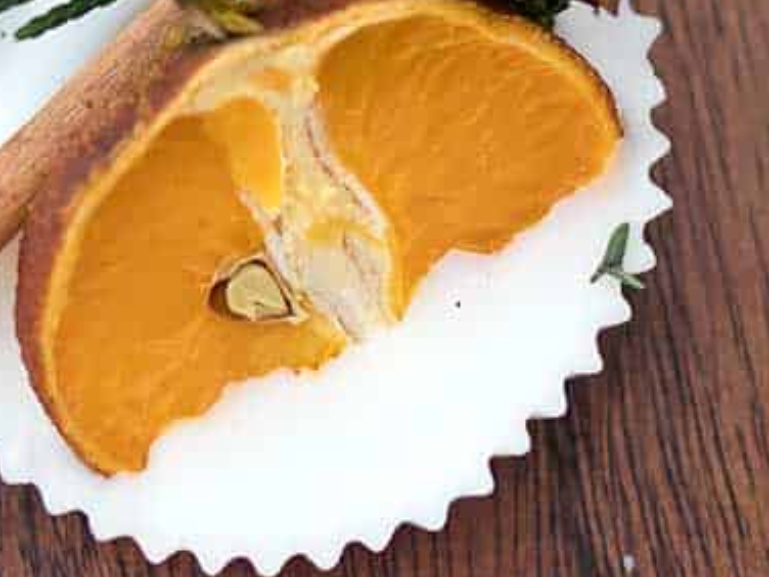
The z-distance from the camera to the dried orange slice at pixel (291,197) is 30 centimeters.
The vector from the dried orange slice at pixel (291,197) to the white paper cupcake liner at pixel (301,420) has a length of 2 centimeters.
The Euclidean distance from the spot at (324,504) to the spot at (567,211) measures 3 centimeters.
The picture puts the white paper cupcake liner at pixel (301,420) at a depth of 31 centimeters.
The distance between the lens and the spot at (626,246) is 31 centimeters.
